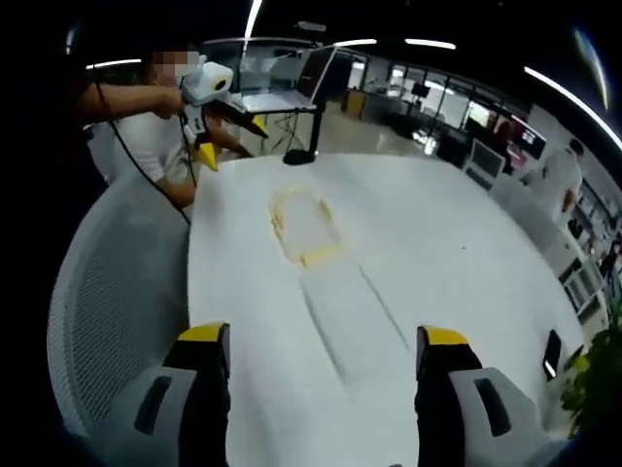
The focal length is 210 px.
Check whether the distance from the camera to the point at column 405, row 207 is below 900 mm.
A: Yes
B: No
A

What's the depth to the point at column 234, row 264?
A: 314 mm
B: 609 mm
A

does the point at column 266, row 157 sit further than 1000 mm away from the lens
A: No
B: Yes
A

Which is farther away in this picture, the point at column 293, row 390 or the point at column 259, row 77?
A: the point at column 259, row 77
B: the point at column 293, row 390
A

